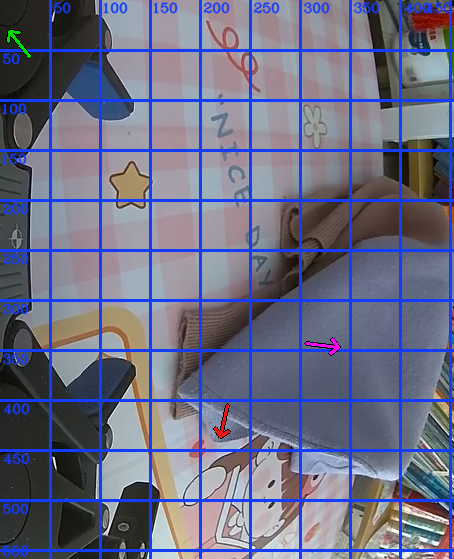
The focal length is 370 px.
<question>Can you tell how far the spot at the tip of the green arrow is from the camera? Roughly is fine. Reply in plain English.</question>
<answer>5 centimeters.</answer>
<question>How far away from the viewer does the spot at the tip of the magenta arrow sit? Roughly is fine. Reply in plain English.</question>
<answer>23 centimeters, roughly.</answer>
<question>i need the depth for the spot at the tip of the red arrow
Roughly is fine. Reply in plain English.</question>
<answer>I'd say 25 centimeters.</answer>
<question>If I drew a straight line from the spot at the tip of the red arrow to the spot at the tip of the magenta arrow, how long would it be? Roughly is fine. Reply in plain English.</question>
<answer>I'd say 10 centimeters.</answer>
